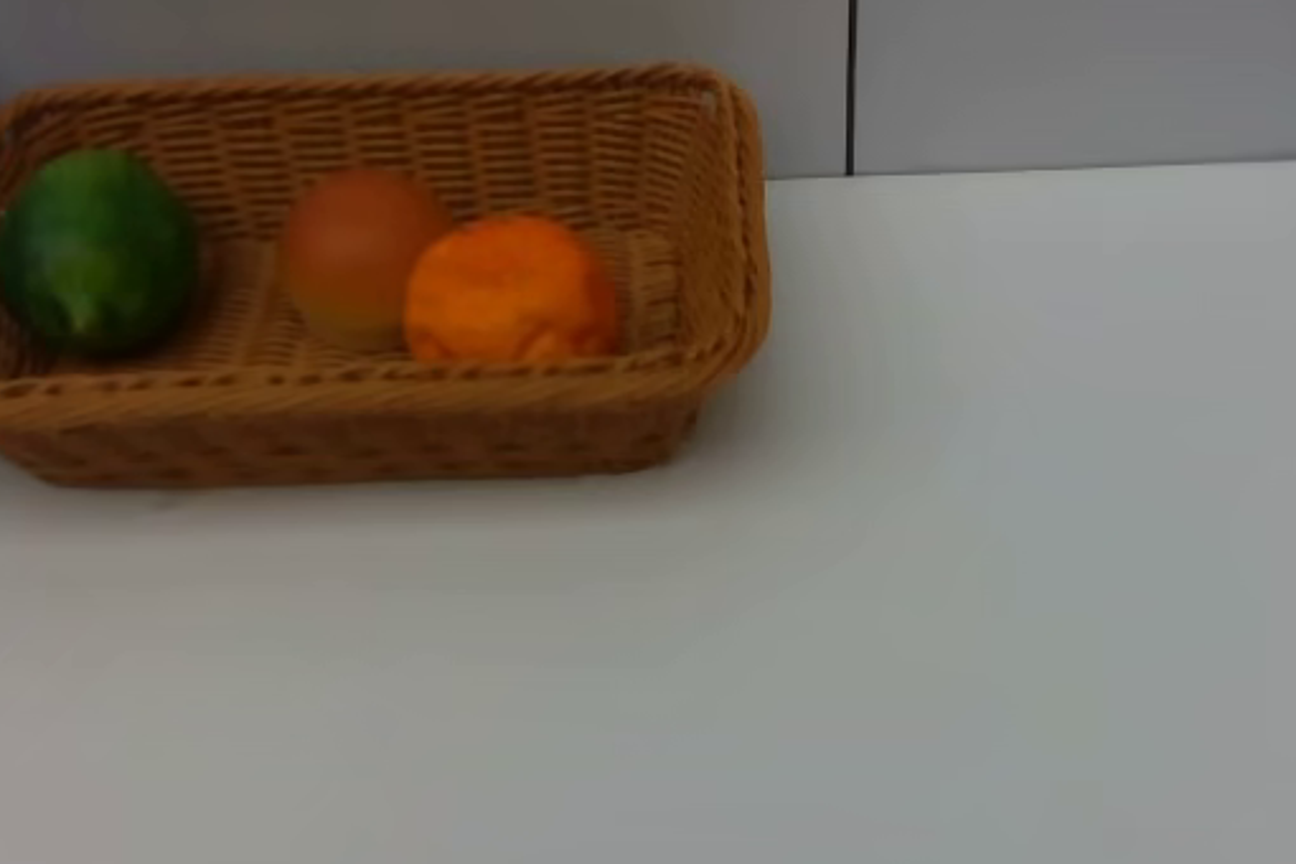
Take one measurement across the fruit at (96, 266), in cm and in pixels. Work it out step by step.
Physical size ≈ 7.3 cm
Edge pixels: (96, 151), (96, 354)
Size in pixels = 354 - 151 = 203 px
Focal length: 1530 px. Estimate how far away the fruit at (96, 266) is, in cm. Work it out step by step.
Depth = focal length * physical size / size in pixels = 1530 * 7.3 / 203 = 55.0 cm
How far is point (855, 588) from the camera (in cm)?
50.7
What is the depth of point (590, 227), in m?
0.636
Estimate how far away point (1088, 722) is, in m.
0.467
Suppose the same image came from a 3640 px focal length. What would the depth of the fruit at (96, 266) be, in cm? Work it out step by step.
Depth = focal length * physical size / size in pixels = 3640 * 7.3 / 203 = 130.9 cm
